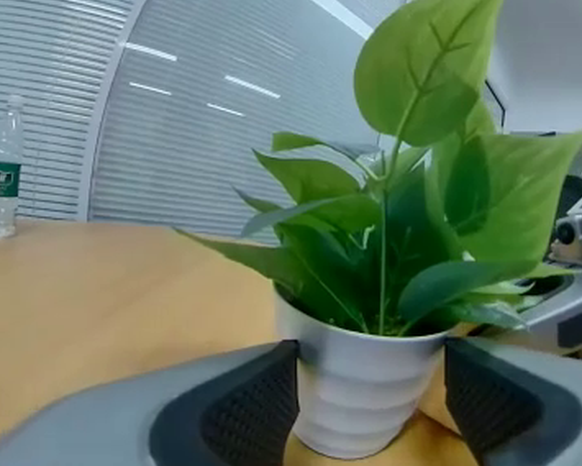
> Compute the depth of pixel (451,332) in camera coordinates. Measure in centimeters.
7.2 cm
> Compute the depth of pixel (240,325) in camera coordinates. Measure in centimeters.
27.7 cm
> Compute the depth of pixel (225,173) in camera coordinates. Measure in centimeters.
86.5 cm
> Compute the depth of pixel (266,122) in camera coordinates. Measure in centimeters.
88.6 cm
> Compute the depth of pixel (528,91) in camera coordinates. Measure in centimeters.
174.1 cm
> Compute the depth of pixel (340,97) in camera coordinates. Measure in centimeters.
99.0 cm
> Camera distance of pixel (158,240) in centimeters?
55.0 cm
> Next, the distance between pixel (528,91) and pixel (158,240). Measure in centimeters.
362.1 cm
